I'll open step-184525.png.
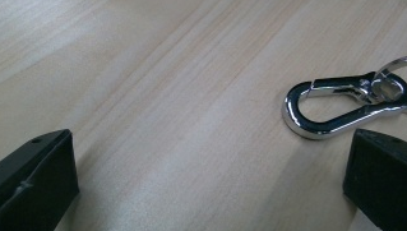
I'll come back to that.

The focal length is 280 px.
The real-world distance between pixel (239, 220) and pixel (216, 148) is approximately 2.6 cm.
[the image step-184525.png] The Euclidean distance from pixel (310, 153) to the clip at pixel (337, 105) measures 2.6 cm.
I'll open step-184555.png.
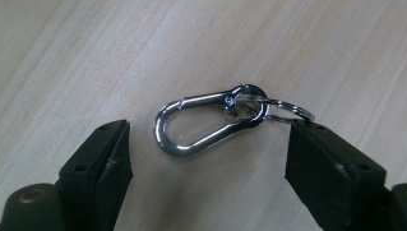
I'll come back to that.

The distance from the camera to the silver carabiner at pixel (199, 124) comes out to 11.9 cm.
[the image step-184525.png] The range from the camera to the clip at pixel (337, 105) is 11.7 cm.
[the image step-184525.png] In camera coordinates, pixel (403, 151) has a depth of 7.5 cm.
